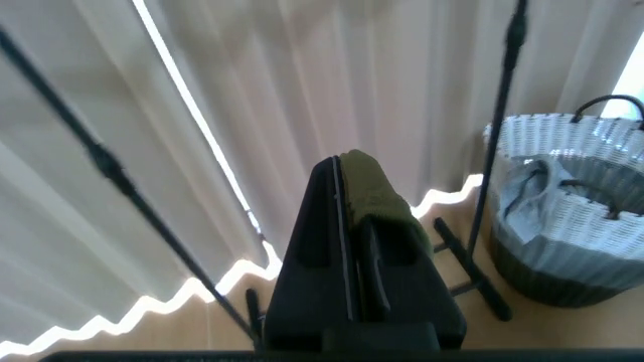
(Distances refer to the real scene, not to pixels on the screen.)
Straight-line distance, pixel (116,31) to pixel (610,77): 151.6 cm.
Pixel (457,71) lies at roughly 96.7 cm from the camera.
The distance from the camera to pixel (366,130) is 100.3 cm.
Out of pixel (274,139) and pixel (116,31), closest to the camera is pixel (116,31).
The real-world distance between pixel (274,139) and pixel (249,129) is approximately 7.4 cm.
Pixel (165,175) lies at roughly 91.2 cm from the camera.
